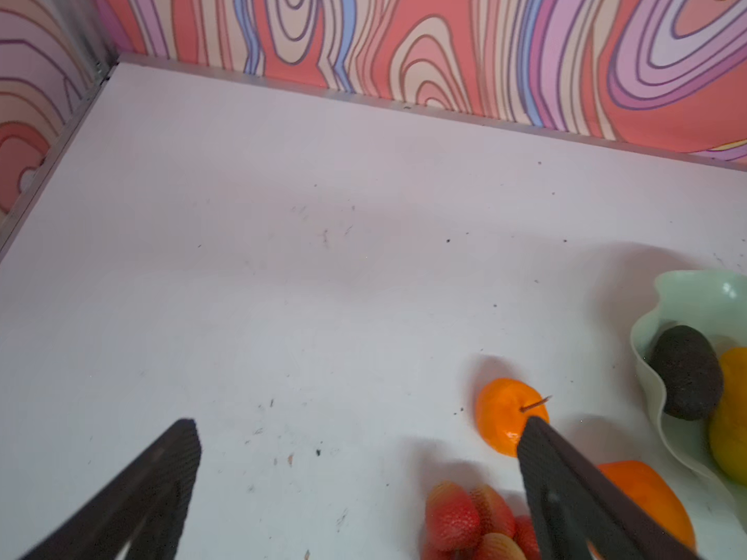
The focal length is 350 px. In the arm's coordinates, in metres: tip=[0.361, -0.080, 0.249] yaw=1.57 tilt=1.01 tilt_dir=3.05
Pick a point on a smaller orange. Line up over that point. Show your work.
Smaller orange: pixel (508, 400)
Where the gripper would land: (312, 459)
Gap right in the image ≈ 0.163 m
Gap up in the image ≈ 0.038 m
Image right, in the arm's axes = (cos(yaw), sin(yaw)) = (cos(1.57), sin(1.57)) = (0.001, 1.000)
Image up, in the arm's axes = (-sin(yaw), cos(yaw)) = (-1.000, 0.001)
Move = gap right × image right + gap up × image up = 0.163 × (0.001, 1.000) + 0.038 × (-1.000, 0.001) = (-0.038, 0.163) m
Goal = tip + move = (0.361, -0.080) + (-0.038, 0.163) = (0.323, 0.083) m
Distance to move = √((-0.038)² + 0.163²) = 0.167 m
Lined up before the move (within 0.02 m)? 0.167 ≥ 0.02, so no
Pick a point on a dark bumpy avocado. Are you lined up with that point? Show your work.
Dark bumpy avocado: pixel (684, 362)
Where the gripper would land: (312, 459)
Gap right in the image ≈ 0.341 m
Gap up in the image ≈ 0.069 m
Image right, in the arm's axes = (cos(yaw), sin(yaw)) = (cos(1.57), sin(1.57)) = (0.001, 1.000)
Image up, in the arm's axes = (-sin(yaw), cos(yaw)) = (-1.000, 0.001)
Move = gap right × image right + gap up × image up = 0.341 × (0.001, 1.000) + 0.069 × (-1.000, 0.001) = (-0.069, 0.341) m
Goal = tip + move = (0.361, -0.080) + (-0.069, 0.341) = (0.292, 0.261) m
Distance to move = √((-0.069)² + 0.341²) = 0.348 m
Lined up (within 0.02 m)? 0.348 ≥ 0.02, so no
